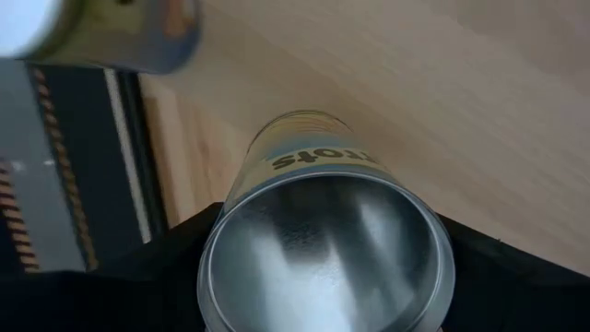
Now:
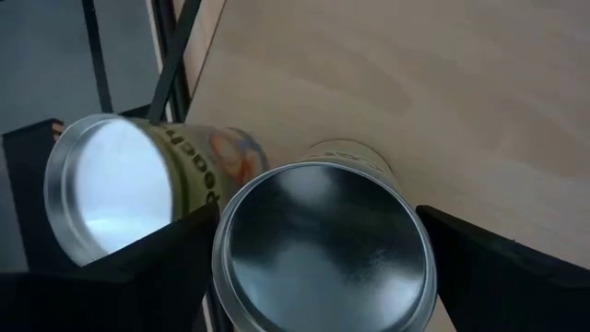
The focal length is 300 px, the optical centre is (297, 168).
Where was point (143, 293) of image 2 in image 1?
on the gripper
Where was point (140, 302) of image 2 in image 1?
on the gripper
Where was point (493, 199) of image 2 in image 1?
[429, 56]
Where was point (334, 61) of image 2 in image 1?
out of view
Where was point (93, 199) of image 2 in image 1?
out of view
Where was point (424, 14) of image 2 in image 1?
out of view
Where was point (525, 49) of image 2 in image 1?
out of view
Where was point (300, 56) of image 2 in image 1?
out of view
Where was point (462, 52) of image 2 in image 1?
out of view
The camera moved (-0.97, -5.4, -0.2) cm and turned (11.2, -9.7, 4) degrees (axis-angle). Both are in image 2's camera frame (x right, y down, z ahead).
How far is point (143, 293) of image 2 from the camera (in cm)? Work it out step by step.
In image 1: it moves with the camera, so can't triangulate
Depth by eye ≈ 5.9 cm
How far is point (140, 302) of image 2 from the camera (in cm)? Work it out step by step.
In image 1: it moves with the camera, so can't triangulate
Depth by eye ≈ 5.8 cm
